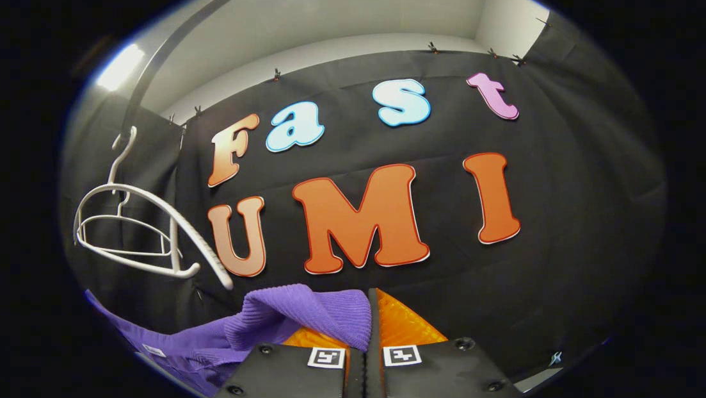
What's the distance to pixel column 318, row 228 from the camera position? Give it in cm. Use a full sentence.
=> Pixel column 318, row 228 appears at a camera distance of 62.0 centimetres.
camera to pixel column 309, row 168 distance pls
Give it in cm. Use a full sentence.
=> The distance between the lens and pixel column 309, row 168 is 68.5 centimetres.
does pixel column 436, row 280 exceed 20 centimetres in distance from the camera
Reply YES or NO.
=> YES
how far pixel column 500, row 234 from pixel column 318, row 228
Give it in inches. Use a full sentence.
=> The distance separating pixel column 500, row 234 and pixel column 318, row 228 is roughly 21.8 inches.
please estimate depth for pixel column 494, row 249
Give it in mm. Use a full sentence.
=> The depth of pixel column 494, row 249 is 471 millimetres.
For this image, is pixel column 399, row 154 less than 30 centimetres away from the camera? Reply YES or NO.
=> NO
